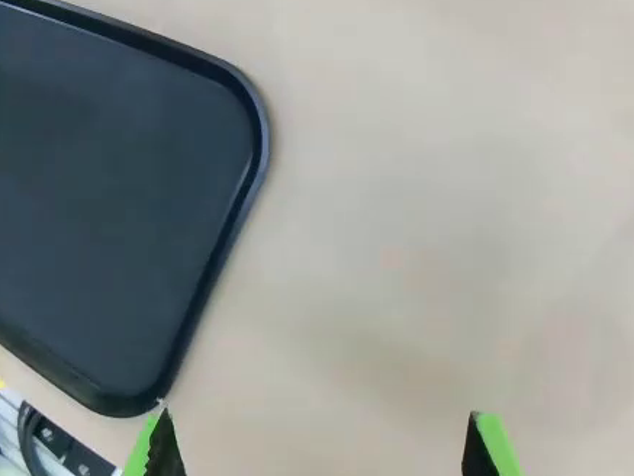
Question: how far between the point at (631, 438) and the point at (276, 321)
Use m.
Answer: It comes to 0.26m.

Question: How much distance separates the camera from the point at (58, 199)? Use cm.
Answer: Estimated at 35cm.

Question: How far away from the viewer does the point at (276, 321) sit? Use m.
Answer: Its depth is about 0.33m.

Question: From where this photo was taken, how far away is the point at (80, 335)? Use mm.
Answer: I'd say 360mm.

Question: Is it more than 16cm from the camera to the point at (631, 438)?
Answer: yep

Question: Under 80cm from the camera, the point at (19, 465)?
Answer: yep

